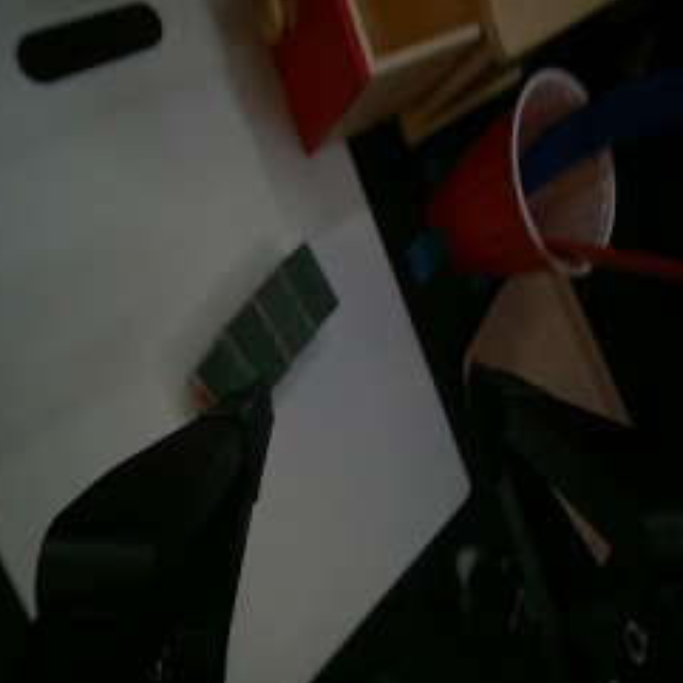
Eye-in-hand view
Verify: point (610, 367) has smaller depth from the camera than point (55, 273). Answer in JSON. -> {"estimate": false}
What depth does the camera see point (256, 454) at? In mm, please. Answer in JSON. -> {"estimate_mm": 131}
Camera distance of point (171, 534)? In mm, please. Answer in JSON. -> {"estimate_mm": 77}
